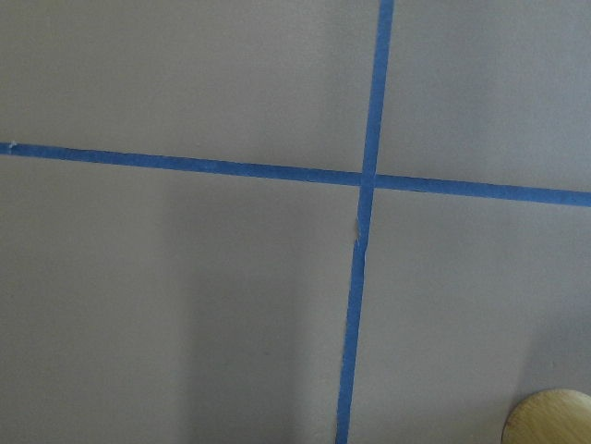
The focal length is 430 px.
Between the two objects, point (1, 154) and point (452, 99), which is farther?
point (1, 154)

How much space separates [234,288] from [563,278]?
24.0 cm

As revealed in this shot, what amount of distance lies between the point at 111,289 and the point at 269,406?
0.154 m

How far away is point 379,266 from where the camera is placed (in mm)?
317

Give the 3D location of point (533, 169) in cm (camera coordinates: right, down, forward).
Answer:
(16.9, -3.6, 30.5)

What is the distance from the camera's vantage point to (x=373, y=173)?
316 millimetres

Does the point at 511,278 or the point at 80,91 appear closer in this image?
the point at 511,278

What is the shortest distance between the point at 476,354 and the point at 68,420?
12.79 inches

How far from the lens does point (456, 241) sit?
31.1cm

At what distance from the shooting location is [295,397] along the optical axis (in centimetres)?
32.6

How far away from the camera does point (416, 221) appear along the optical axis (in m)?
0.314

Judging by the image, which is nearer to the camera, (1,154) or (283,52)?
(283,52)

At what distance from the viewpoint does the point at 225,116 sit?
326 millimetres

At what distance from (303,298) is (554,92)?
9.17 inches

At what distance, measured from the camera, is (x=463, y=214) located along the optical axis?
0.310 meters

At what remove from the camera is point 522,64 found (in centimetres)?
30.3

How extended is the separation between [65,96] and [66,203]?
0.279 ft

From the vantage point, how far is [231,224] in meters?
0.328

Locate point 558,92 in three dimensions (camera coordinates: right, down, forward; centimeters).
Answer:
(18.5, -9.1, 30.1)

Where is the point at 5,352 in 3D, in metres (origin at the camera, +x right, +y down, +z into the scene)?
(-0.240, 0.109, 0.349)

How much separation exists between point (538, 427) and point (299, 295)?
0.598 ft
